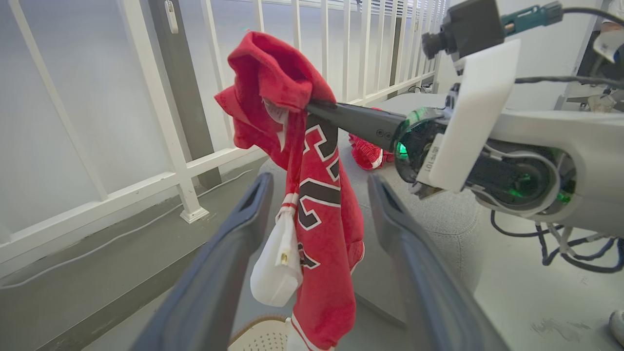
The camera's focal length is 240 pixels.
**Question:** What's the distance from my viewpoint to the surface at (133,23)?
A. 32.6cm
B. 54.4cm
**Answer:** B. 54.4cm

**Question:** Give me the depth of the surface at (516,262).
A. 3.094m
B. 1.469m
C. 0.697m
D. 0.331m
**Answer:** C. 0.697m

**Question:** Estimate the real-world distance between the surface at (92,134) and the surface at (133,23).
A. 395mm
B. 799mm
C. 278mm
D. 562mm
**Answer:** A. 395mm

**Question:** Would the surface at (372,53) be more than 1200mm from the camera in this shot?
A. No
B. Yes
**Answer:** B. Yes

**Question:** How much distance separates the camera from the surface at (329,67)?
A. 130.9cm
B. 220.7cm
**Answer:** A. 130.9cm

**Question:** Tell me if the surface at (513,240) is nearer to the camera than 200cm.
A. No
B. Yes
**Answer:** B. Yes

